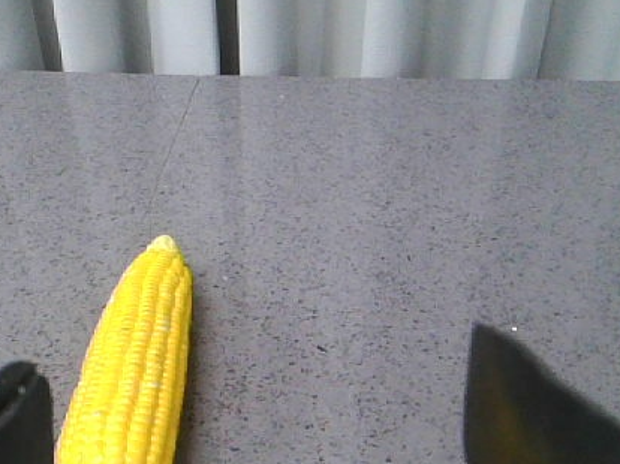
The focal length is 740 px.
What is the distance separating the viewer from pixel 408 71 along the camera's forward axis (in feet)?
2.315

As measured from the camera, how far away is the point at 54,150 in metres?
0.571

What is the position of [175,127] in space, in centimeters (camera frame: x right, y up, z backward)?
(-11.1, 8.7, -60.5)

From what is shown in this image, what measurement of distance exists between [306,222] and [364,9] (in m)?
0.267

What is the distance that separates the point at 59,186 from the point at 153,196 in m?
0.073

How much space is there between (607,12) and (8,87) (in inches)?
21.51

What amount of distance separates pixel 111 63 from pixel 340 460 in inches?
19.95

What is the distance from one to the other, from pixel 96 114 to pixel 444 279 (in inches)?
13.43

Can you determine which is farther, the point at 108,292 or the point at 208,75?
the point at 208,75

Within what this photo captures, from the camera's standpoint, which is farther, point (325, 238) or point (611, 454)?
point (325, 238)

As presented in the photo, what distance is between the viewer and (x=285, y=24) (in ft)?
2.266

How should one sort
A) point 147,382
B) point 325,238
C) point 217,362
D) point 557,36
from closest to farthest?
1. point 147,382
2. point 217,362
3. point 325,238
4. point 557,36

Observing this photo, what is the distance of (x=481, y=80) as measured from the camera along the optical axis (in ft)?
2.315

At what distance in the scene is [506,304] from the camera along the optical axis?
1.423 ft

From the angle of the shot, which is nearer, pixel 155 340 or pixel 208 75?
pixel 155 340

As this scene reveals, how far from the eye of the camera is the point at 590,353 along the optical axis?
15.87 inches

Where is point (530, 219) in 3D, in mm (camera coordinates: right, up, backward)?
(145, 9, -504)

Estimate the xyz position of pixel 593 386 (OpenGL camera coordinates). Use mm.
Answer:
(140, -76, -384)

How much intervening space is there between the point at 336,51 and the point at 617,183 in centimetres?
28.6

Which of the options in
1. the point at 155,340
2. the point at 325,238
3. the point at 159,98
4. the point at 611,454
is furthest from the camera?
the point at 159,98

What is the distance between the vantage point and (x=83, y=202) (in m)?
0.510

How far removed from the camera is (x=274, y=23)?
0.685m

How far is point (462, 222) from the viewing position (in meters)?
0.501
